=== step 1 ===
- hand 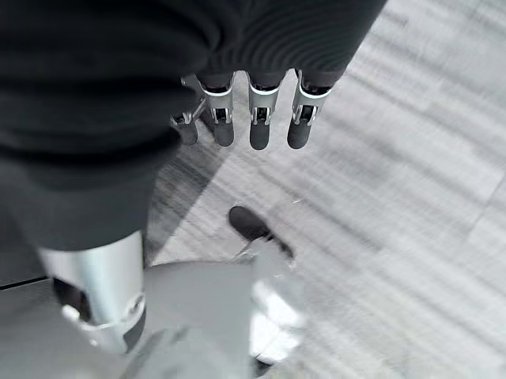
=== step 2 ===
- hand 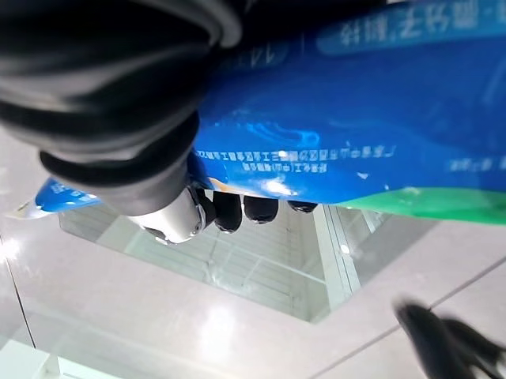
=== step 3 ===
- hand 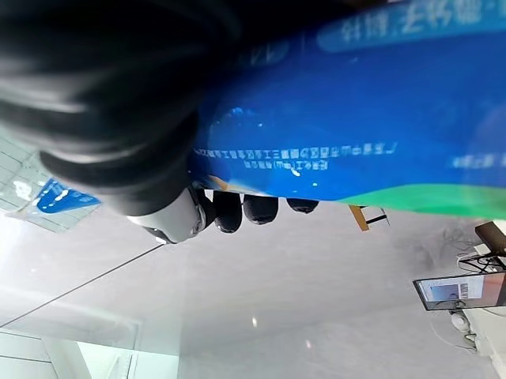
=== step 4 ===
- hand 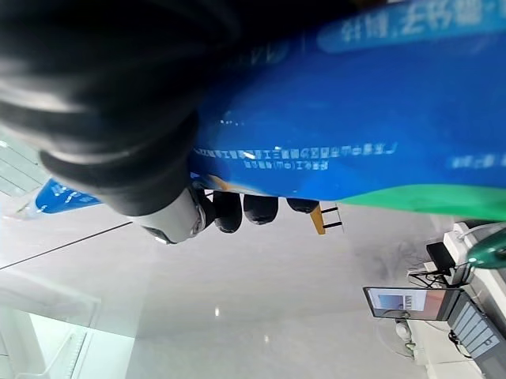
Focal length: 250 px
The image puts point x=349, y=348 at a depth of 1200 mm.
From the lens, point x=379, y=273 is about 907 mm away.
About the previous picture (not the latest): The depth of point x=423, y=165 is 61 mm.
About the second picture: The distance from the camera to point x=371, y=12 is 62 mm.
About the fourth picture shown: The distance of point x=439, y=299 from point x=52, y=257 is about 1185 mm.
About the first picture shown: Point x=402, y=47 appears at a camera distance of 576 mm.
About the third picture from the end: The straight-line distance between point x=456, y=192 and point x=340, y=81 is 47 mm.
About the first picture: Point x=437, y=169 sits 543 mm from the camera.
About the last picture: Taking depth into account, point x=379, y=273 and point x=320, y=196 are 982 mm apart.
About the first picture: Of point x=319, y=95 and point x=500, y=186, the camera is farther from point x=500, y=186.
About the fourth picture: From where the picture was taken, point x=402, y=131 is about 67 mm away.
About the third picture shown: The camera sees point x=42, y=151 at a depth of 70 mm.
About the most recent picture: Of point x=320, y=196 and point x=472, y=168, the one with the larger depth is point x=320, y=196.
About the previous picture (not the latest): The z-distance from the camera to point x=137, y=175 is 76 mm.
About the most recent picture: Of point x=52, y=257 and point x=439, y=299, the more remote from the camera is point x=52, y=257.
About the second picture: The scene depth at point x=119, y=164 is 69 mm.
